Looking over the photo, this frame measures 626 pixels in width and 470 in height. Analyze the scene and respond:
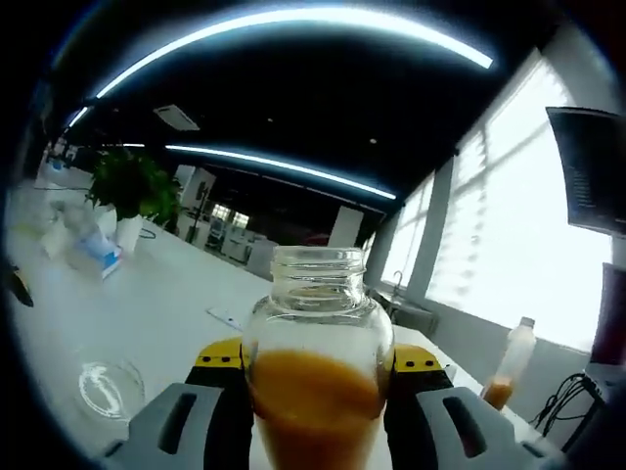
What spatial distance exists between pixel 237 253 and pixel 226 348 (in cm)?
444.6

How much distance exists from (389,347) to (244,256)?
14.261ft

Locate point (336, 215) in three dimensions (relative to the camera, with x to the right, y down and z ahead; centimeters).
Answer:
(34.4, -65.1, 510.3)

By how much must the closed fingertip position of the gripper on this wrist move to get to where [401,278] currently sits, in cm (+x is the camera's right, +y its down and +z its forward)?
(110.8, 46.3, 266.1)

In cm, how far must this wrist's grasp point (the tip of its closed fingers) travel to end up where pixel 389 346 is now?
5.3

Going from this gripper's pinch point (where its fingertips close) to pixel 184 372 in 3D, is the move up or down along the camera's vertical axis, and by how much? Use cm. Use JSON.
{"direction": "down", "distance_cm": 11.1}

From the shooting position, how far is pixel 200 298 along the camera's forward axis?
436 millimetres

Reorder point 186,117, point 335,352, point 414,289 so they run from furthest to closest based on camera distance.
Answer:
point 186,117, point 414,289, point 335,352

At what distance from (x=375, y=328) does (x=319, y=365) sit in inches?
1.08

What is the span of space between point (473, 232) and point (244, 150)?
4343mm

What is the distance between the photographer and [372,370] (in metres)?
0.069

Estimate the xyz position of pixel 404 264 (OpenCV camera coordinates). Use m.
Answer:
(1.209, 0.336, 2.912)

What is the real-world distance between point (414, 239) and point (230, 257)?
3.638m

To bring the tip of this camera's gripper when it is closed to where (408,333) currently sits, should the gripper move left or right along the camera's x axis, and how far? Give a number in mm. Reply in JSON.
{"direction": "right", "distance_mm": 364}

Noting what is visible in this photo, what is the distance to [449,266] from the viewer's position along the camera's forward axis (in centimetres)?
168.6

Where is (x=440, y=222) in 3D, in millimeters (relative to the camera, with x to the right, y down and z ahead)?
(1404, -233, 2193)

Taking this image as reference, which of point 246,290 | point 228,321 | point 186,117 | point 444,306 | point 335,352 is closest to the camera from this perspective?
point 335,352

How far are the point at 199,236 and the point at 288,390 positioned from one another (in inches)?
191.23

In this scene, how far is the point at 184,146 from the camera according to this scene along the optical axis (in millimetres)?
3830

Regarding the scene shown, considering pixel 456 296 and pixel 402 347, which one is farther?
pixel 456 296

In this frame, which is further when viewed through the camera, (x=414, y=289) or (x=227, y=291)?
(x=414, y=289)

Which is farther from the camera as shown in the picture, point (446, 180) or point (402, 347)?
point (446, 180)

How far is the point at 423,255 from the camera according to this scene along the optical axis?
2.388 m

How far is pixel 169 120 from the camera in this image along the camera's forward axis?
281.0 centimetres

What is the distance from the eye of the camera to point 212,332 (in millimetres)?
318

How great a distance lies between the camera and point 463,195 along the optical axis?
5.902 ft

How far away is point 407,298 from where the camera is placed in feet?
7.716
